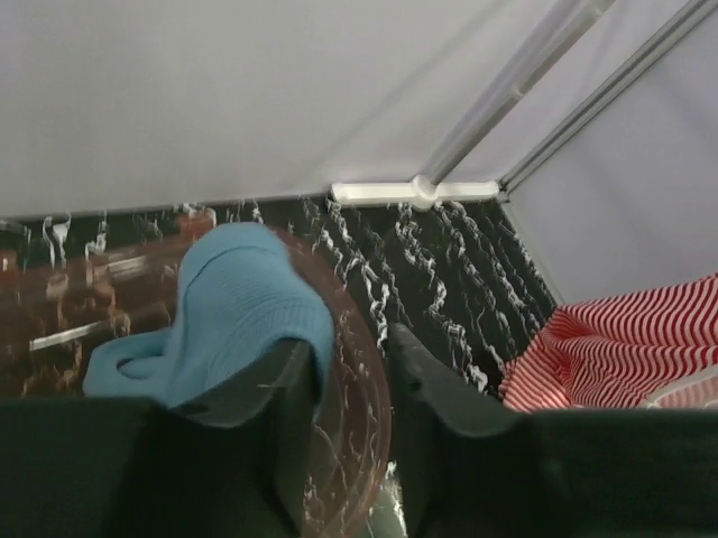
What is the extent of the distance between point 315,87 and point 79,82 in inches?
9.25

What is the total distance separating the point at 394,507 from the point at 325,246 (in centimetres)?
36.5

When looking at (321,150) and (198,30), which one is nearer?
(198,30)

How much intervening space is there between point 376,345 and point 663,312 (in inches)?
13.56

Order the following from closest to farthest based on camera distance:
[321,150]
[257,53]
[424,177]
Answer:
[257,53]
[321,150]
[424,177]

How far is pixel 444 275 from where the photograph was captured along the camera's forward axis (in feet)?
2.424

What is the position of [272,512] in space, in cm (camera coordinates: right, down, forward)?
(-1.5, 4.1, 7.3)

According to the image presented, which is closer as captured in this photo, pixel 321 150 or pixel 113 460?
pixel 113 460

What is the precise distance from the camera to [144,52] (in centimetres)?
38.2

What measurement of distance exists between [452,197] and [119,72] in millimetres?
596

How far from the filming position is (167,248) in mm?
452

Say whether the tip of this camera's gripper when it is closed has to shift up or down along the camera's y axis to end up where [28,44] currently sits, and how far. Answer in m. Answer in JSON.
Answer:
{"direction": "up", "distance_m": 0.199}

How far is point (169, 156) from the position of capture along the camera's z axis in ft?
1.671

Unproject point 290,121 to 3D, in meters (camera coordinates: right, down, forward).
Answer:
(-0.087, -0.187, 0.537)

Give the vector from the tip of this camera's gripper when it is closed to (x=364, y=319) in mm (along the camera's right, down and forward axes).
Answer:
(7, 48, 482)

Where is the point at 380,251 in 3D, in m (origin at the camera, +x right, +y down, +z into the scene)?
(0.033, -0.035, 0.704)

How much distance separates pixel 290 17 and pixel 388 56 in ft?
0.451

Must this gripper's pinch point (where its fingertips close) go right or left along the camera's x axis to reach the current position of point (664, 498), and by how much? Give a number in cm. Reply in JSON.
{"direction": "right", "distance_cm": 2.3}

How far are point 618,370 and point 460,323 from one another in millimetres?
261

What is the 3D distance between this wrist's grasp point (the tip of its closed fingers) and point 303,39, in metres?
0.388

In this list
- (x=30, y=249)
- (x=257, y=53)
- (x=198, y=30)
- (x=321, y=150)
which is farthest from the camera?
(x=321, y=150)

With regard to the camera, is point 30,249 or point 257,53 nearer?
point 257,53

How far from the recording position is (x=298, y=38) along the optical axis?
43.4 cm

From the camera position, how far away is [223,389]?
3.45 inches

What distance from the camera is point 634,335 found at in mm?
473

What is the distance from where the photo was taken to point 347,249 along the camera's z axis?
0.678 metres

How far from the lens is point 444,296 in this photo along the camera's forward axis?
28.21 inches
